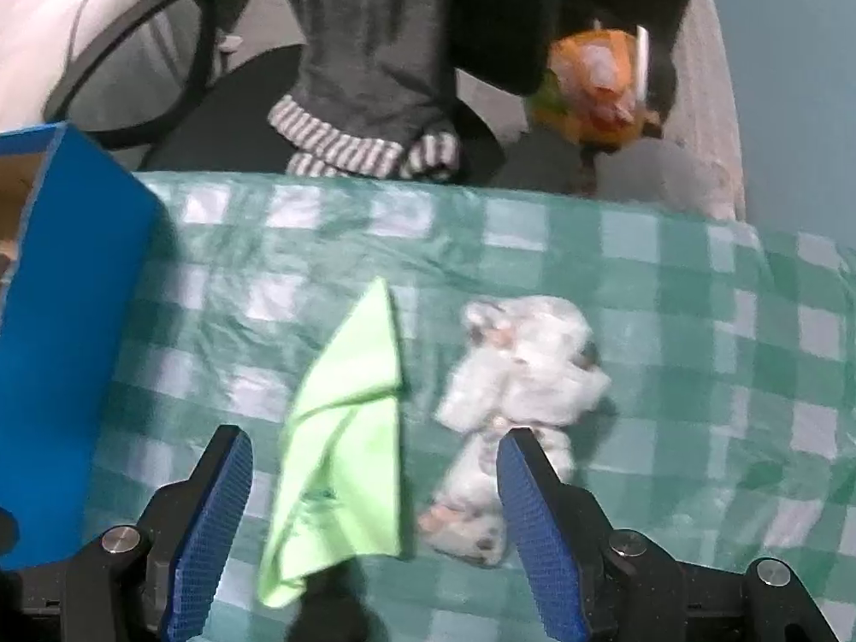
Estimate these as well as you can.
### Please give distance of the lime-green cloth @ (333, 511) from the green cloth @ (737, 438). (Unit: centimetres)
approximately 23.1cm

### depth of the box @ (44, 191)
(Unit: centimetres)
approximately 25.2cm

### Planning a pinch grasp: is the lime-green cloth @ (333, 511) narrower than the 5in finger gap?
yes

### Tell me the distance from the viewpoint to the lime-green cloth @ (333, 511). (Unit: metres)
approximately 0.269m

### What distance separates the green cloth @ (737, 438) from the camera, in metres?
approximately 0.238m

